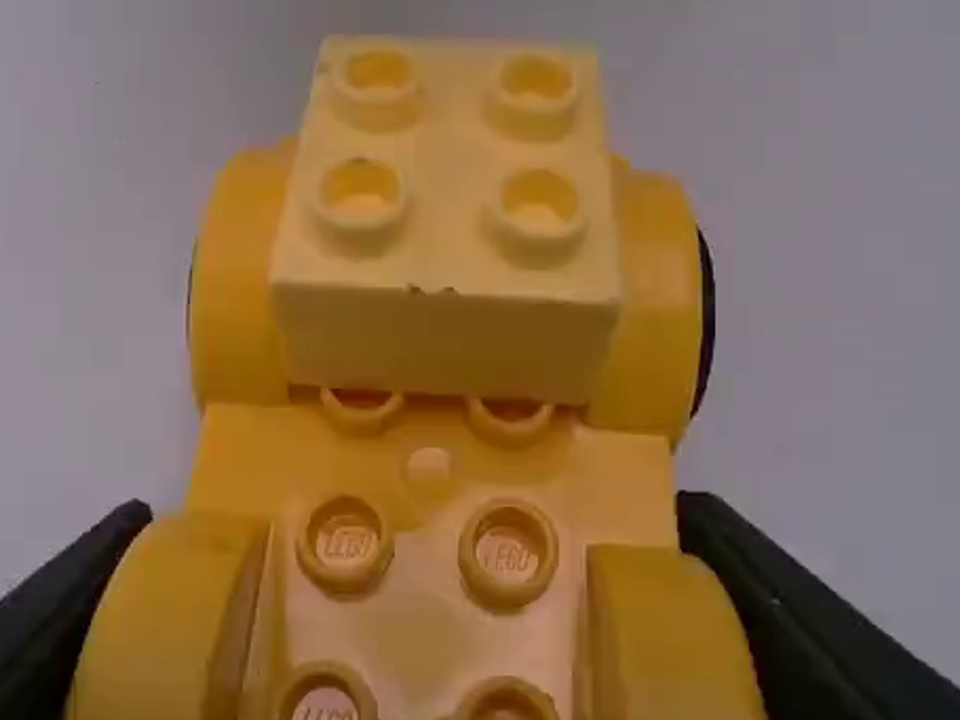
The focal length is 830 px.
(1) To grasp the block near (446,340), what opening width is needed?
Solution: Looks like 3.1 cm.
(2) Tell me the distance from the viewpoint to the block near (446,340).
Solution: Approximately 7.7 cm.
